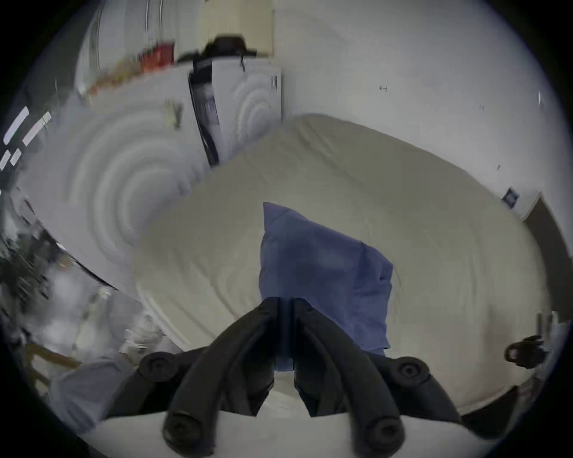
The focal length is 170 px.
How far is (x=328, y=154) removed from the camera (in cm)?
51.4

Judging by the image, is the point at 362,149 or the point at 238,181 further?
the point at 362,149

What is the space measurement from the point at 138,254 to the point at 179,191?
0.27 metres

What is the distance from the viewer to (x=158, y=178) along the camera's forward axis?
40.0 cm

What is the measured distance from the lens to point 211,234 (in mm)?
321

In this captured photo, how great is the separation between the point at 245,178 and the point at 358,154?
40.1 cm

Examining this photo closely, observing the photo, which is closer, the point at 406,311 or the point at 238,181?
the point at 406,311

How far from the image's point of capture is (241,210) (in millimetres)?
359

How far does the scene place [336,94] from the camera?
2.579 feet

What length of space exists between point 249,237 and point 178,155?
15.41 inches

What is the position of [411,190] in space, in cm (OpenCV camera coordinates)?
(37.5, -11.8, 41.3)

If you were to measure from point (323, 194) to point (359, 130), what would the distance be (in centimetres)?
66.1

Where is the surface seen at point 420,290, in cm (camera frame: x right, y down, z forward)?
(24.9, 11.3, 23.8)

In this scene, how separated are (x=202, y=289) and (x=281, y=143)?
533 millimetres

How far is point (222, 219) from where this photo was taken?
0.34 metres

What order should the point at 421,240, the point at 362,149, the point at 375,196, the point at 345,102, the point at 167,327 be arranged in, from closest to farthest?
the point at 167,327 < the point at 421,240 < the point at 375,196 < the point at 362,149 < the point at 345,102

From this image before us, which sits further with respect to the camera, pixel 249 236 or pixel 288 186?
pixel 288 186

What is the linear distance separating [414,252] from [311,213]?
0.776 ft

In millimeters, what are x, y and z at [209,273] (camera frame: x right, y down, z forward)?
(-136, 77, 272)

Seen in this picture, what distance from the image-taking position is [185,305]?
0.24 meters

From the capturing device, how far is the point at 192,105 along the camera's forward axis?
39.2 cm

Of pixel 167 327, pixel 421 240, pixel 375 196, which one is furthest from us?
pixel 375 196

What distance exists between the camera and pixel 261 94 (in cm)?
66.7
